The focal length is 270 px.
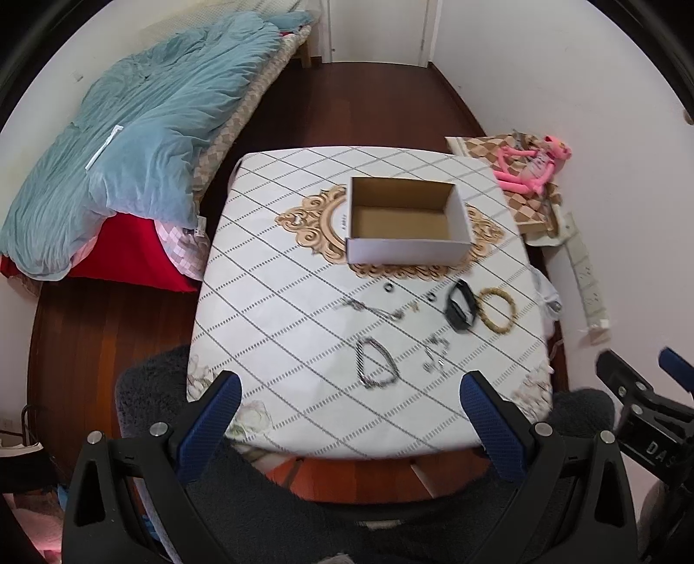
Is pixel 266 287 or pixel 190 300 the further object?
pixel 190 300

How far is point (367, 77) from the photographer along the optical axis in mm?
1548

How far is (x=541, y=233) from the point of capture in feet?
2.373

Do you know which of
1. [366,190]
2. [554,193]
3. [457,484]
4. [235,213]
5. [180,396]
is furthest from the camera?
[554,193]

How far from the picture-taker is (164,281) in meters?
0.620

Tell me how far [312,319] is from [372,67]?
235.2 centimetres

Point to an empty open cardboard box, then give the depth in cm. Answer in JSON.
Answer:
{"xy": [407, 221], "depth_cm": 43.8}

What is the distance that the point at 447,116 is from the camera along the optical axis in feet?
4.355

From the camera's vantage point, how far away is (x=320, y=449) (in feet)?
1.012

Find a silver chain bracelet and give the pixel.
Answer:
(374, 363)

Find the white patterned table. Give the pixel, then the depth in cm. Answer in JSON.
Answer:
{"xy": [269, 277], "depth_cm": 40.1}

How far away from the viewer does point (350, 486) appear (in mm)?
635

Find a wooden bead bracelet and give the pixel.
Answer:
[497,309]

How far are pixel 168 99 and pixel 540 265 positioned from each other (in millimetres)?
1398

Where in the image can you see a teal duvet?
(143, 129)

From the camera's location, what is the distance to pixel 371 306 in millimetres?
383

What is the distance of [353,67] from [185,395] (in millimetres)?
2465

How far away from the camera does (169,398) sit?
0.951 ft

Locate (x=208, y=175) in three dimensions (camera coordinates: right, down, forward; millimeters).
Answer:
(-352, -299, 556)

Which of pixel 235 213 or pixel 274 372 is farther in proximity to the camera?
pixel 235 213

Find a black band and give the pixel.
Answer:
(460, 306)

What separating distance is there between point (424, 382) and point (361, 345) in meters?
0.101

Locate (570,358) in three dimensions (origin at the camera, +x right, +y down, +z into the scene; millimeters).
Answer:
(762, 220, 663)
